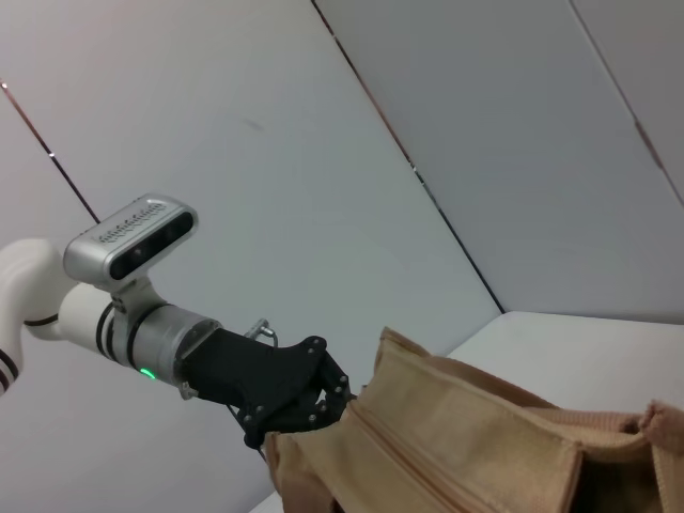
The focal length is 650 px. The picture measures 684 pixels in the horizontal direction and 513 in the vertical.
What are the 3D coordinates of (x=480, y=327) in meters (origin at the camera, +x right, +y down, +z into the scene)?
(0.198, 0.105, 0.975)

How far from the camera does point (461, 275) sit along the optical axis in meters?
0.970

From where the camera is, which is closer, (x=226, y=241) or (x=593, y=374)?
(x=593, y=374)

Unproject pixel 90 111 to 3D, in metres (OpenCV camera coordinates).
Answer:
(-0.319, -0.181, 0.805)

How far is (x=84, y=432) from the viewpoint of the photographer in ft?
2.598

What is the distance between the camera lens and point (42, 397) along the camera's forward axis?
77.7cm

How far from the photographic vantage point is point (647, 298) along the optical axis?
2.245ft

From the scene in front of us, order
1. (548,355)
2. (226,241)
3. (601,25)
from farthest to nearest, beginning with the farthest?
(226,241), (548,355), (601,25)

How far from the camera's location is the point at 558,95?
2.065 feet

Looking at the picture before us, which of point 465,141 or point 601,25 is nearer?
point 601,25

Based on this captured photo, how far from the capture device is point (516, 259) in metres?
0.859

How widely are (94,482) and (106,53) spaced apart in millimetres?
527

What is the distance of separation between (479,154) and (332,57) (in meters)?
0.264

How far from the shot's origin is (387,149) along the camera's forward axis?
937 millimetres

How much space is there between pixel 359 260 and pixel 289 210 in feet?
0.405

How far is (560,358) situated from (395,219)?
0.319m

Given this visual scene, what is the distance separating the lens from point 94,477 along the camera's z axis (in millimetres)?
793

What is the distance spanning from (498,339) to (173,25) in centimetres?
59.5

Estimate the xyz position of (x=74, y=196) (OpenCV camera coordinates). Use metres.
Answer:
(-0.335, -0.076, 0.796)

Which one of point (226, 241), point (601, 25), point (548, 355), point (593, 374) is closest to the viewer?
point (601, 25)

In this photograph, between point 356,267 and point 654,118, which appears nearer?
point 654,118

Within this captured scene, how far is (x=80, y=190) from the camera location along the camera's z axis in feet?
2.621

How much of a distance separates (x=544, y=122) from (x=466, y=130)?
141 mm
